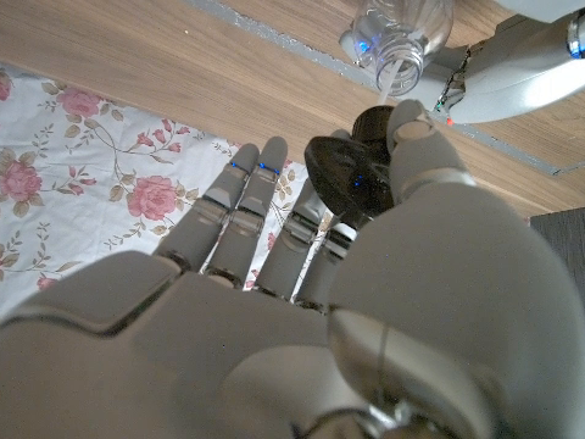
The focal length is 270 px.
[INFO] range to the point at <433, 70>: 22.8 cm
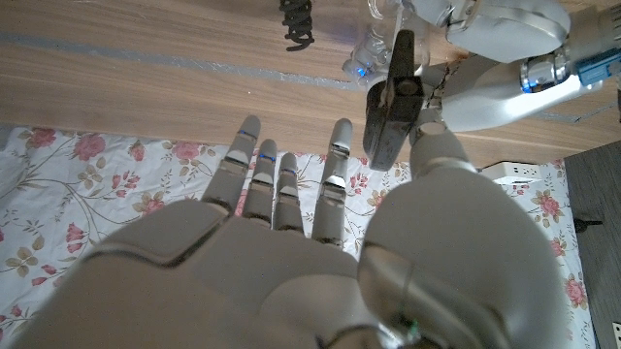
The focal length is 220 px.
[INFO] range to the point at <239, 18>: 25.5 cm
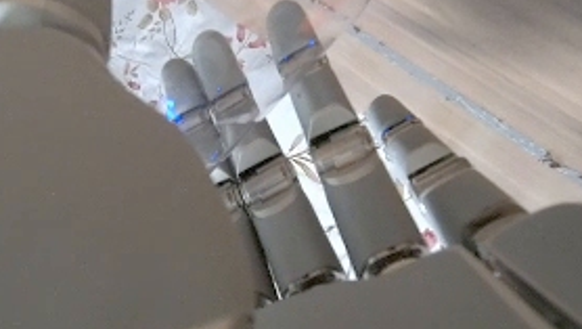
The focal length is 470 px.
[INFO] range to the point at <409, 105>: 33.6 cm
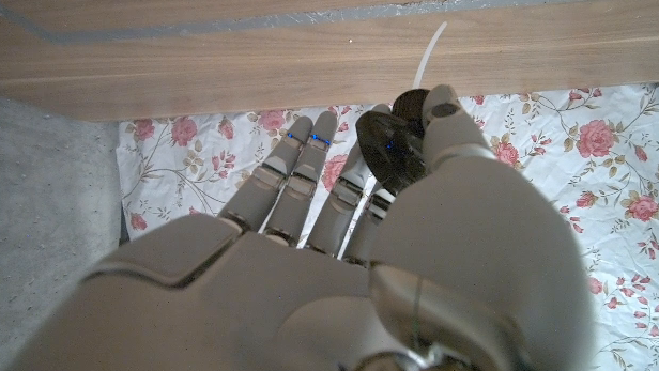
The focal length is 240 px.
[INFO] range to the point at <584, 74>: 46.4 cm
